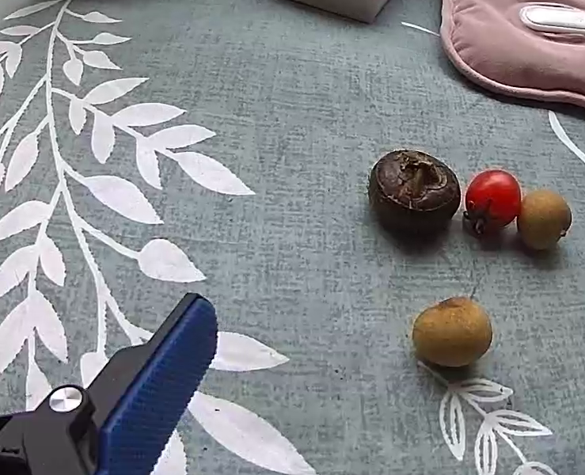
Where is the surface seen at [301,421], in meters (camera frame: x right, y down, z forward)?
(0.000, 0.063, 0.159)

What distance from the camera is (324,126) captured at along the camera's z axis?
25.1 cm

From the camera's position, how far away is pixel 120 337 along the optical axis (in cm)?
17.4

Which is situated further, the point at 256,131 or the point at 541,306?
the point at 256,131

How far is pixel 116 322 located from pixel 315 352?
0.076m

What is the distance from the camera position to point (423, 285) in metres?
0.197

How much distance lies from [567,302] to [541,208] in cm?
4.5

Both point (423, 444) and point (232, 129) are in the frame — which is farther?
point (232, 129)

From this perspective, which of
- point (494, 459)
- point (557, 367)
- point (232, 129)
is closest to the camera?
point (494, 459)

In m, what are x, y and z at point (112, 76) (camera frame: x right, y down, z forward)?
(-0.109, -0.087, 0.260)

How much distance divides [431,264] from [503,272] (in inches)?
1.31

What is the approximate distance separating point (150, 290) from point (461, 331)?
0.382ft

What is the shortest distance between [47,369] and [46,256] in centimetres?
5.0

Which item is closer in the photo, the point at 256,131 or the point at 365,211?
the point at 365,211

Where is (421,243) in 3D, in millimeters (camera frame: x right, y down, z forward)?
(56, 3, 209)

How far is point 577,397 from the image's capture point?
0.530 ft

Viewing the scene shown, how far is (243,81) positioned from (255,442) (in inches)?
7.50

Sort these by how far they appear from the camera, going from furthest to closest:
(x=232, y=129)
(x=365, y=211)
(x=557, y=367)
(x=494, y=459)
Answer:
(x=232, y=129) → (x=365, y=211) → (x=557, y=367) → (x=494, y=459)

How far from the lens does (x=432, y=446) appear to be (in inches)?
6.03

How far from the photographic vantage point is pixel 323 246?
205 mm

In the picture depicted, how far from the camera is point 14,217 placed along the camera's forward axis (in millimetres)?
198

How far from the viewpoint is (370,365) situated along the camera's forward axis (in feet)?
0.570

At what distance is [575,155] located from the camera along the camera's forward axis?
247mm
